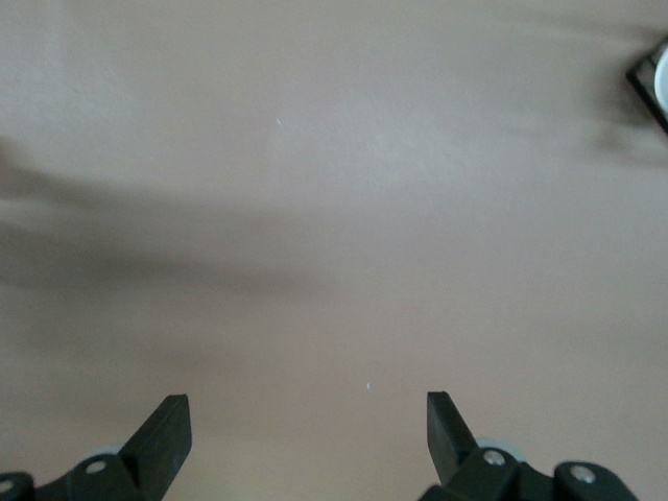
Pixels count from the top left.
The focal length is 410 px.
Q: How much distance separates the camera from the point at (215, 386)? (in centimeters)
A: ~59.5 cm
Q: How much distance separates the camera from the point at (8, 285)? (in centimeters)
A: ~56.0 cm
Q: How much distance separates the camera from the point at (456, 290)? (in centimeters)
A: ~57.3 cm
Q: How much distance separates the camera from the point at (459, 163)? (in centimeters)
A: ~53.9 cm
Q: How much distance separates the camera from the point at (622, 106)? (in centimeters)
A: ~52.8 cm
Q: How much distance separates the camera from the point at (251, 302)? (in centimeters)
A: ~57.2 cm
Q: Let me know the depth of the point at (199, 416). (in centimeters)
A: ~60.4 cm
